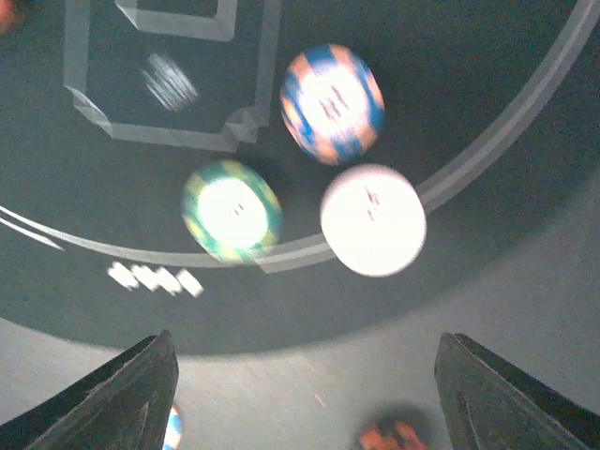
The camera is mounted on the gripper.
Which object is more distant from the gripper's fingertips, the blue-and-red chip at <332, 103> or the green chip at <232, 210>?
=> The blue-and-red chip.
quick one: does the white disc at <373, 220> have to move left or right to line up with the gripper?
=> Left.
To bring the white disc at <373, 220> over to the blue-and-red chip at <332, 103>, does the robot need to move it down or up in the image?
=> Up.
